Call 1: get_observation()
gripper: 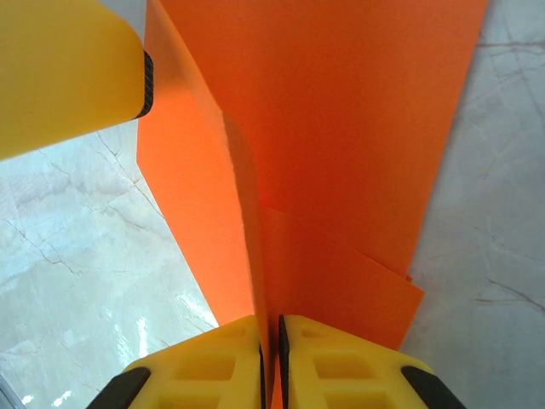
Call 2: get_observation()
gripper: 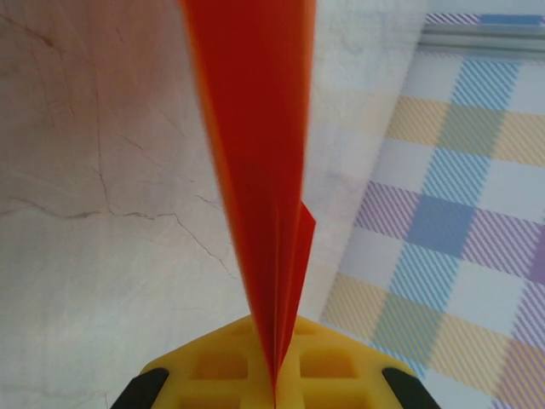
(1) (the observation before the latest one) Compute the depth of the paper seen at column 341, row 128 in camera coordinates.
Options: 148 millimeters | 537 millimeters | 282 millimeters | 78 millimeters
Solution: 78 millimeters
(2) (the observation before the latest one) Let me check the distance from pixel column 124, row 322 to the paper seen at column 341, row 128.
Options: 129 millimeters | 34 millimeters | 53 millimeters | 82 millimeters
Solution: 129 millimeters
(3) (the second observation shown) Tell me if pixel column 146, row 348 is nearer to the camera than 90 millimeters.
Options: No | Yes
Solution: No
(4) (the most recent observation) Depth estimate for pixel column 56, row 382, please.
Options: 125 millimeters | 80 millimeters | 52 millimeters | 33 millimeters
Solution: 125 millimeters
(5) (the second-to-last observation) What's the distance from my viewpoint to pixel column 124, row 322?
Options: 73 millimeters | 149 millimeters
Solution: 149 millimeters
